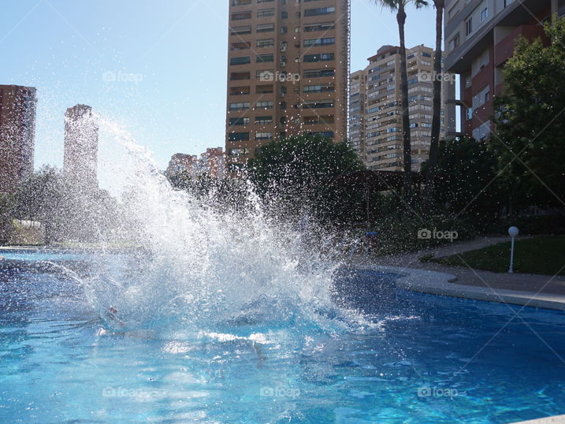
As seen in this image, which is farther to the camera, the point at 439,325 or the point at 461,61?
the point at 461,61

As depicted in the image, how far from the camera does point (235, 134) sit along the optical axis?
7343 cm

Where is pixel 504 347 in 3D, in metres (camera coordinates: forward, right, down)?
(7.03, 3.03, 1.85)

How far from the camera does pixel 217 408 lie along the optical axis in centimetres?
453

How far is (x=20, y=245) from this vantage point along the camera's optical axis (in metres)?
27.6

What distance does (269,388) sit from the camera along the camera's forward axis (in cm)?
508

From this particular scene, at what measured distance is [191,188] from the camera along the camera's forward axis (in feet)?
138

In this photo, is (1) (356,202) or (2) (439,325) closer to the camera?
(2) (439,325)

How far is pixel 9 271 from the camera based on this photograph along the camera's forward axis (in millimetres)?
15360

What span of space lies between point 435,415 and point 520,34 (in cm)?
2737

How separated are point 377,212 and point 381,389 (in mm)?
25740

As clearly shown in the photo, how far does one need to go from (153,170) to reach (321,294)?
417 cm

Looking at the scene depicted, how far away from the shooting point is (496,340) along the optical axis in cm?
743

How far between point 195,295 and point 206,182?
35089 mm

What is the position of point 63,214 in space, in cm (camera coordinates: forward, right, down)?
(3720, -1630, 21)

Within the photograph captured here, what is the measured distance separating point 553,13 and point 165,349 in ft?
79.2

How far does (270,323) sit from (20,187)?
42704mm

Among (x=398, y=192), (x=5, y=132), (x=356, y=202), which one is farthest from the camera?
(x=5, y=132)

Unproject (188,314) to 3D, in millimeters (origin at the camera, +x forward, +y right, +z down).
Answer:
(8131, -1514, 1645)

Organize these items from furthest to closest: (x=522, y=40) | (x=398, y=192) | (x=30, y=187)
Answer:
(x=30, y=187)
(x=398, y=192)
(x=522, y=40)

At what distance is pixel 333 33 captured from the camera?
7400cm

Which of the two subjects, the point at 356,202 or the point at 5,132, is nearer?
the point at 356,202

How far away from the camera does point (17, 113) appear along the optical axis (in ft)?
175
